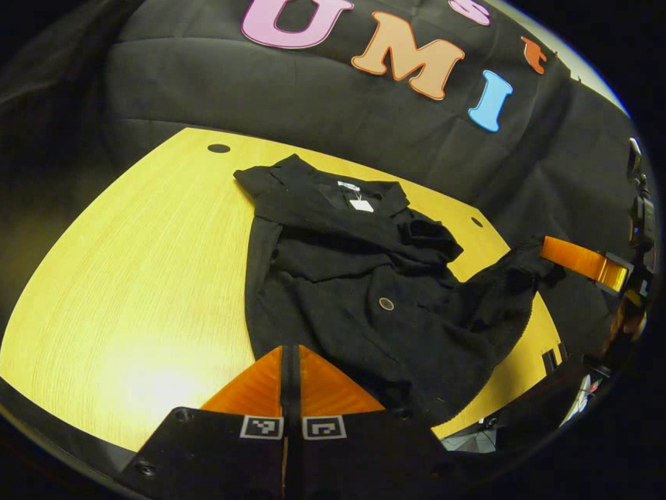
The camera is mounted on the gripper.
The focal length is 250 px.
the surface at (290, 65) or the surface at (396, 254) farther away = the surface at (290, 65)
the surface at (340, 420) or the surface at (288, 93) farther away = the surface at (288, 93)
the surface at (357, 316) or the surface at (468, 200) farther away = the surface at (468, 200)
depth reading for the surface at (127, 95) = 39.3 cm
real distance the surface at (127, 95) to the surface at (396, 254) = 87.6 cm
